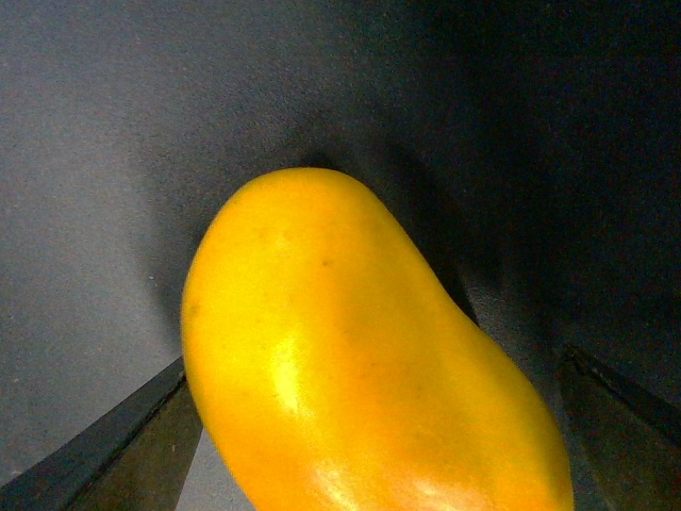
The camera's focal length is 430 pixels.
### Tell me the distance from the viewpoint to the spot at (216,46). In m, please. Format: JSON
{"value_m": 0.094}

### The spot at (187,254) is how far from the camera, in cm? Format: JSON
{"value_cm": 10.8}

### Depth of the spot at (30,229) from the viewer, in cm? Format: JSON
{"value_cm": 10.2}

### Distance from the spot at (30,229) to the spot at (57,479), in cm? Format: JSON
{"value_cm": 6.7}

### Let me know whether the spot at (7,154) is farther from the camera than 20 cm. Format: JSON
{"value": false}

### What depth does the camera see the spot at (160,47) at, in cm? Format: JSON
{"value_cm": 9.3}

